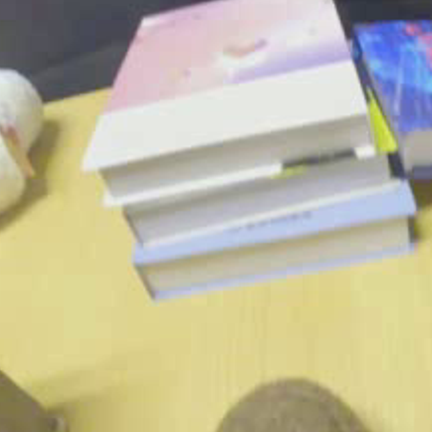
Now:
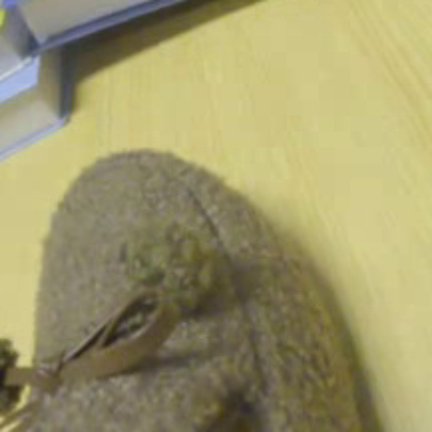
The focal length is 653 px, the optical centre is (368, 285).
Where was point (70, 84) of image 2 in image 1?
[409, 209]
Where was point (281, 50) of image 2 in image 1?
out of view
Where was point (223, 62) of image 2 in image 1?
out of view
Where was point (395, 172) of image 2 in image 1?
out of view
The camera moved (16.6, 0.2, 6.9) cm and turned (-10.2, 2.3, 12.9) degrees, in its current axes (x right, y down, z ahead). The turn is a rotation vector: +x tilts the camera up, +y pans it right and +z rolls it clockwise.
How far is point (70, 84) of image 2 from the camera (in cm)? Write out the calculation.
In image 1: (409, 209)
Lens distortion: too large to triangulate
Depth ≈ 34.4 cm
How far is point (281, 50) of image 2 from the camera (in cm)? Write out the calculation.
In image 1: out of view, so can't triangulate
Depth ≈ 31.5 cm
